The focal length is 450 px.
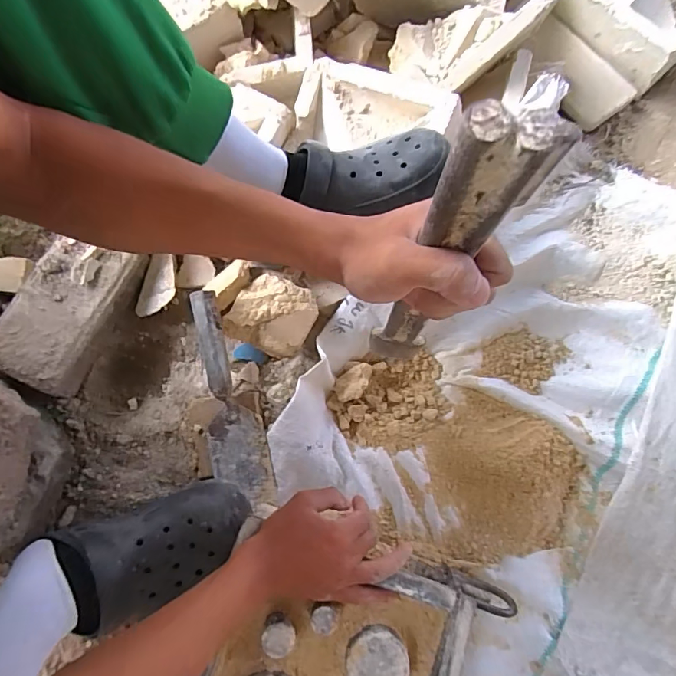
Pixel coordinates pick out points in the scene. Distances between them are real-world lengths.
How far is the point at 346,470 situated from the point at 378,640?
0.629 feet

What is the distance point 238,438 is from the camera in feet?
1.827

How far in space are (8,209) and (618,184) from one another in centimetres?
75.2

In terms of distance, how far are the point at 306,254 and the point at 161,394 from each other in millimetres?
402

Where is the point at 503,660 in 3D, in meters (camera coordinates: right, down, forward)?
(0.192, 0.373, 0.525)

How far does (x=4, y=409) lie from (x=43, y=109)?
1.110ft

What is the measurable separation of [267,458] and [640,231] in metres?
0.614

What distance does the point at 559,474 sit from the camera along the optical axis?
55.2 cm

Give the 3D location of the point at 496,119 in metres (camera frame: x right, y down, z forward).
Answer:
(0.050, -0.069, 0.144)

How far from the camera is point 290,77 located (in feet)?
2.042

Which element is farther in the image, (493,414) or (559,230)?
(559,230)

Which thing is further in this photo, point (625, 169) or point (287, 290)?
point (625, 169)

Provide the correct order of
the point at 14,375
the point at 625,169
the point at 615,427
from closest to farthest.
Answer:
1. the point at 14,375
2. the point at 615,427
3. the point at 625,169

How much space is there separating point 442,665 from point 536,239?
0.521 m

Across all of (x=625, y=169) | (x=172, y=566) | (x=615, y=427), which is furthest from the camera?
(x=625, y=169)

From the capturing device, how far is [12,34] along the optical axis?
265 mm

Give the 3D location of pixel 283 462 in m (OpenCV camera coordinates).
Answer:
(-0.066, 0.151, 0.550)

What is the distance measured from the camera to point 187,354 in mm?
606

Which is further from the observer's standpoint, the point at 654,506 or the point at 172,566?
the point at 654,506

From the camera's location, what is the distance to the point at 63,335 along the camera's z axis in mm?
545

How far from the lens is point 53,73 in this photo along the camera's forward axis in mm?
295

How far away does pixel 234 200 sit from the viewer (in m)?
0.283

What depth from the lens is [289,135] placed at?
604mm
